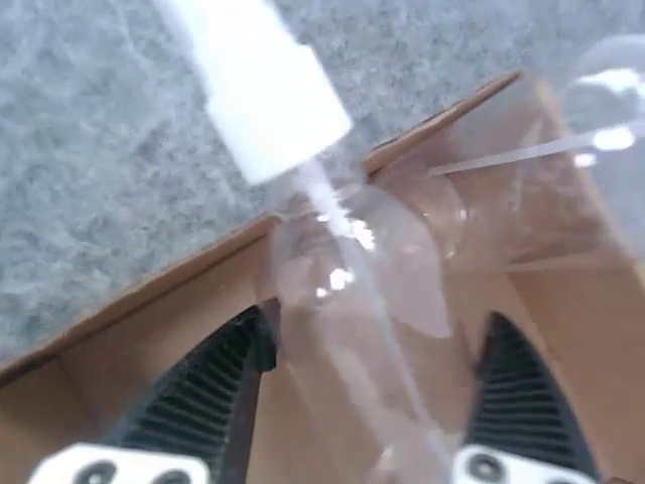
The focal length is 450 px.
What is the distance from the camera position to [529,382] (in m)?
0.10

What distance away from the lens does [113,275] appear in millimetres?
150

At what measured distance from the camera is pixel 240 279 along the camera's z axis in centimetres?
16.1

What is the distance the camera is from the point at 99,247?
0.484 feet

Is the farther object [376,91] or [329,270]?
[376,91]

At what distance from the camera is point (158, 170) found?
15.6cm

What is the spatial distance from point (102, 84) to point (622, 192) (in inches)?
8.64

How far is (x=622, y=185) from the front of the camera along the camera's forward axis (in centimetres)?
20.9

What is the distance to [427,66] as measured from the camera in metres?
0.20

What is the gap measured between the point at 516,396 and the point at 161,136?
135 mm

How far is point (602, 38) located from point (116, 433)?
262 mm

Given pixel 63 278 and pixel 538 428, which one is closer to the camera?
pixel 538 428

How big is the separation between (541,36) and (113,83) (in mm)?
189

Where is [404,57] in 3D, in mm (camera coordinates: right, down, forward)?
(31, -79, 195)

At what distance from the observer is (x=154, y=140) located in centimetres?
15.7

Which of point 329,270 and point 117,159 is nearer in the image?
point 329,270

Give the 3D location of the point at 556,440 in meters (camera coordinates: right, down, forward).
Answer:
(0.042, 0.036, 0.084)
